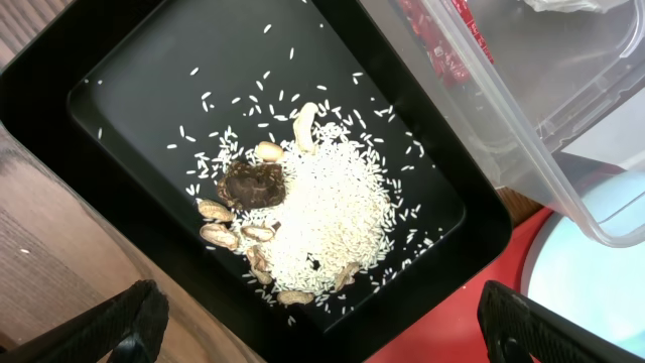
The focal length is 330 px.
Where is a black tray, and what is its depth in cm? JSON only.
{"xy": [122, 177], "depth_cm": 21.5}
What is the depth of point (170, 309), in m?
0.246
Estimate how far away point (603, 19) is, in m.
0.224
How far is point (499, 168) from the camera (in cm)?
22.8
